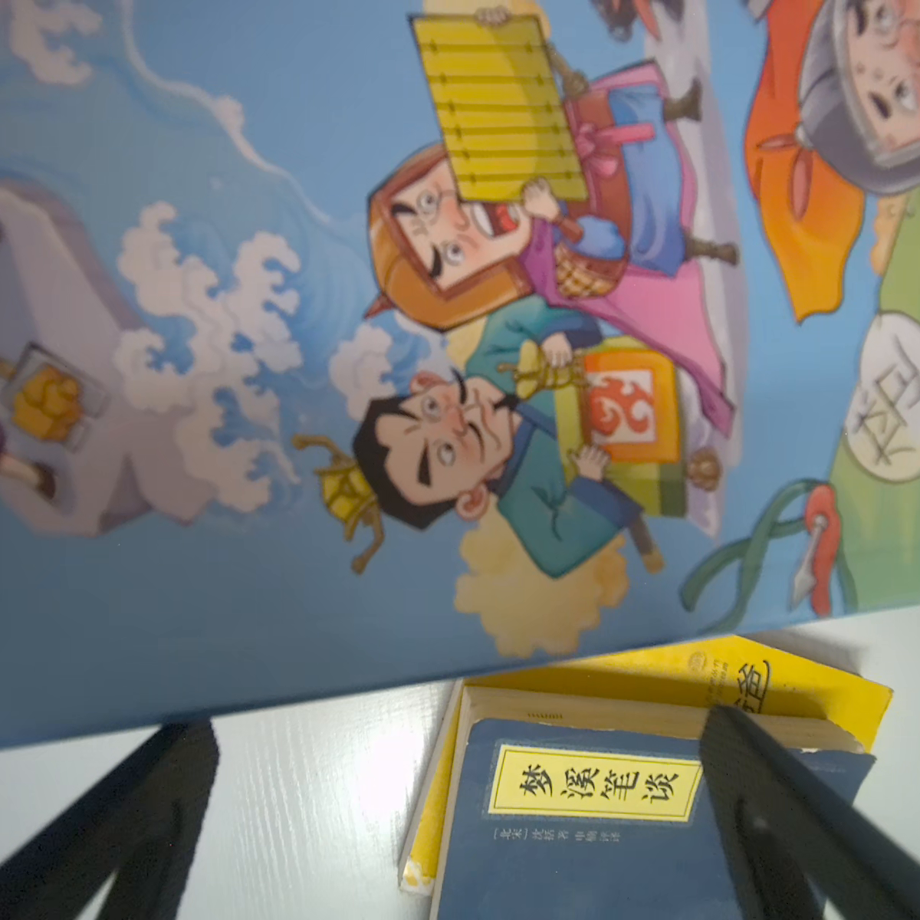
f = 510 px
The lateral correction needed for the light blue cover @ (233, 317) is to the left.
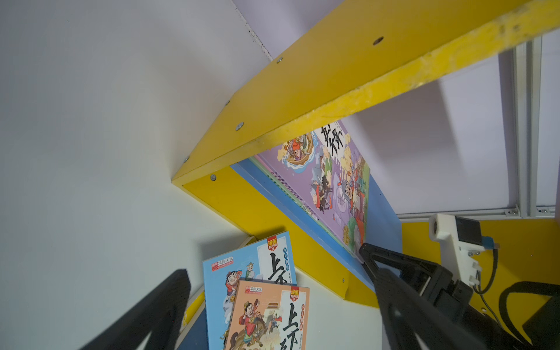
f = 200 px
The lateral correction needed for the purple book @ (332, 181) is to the right.
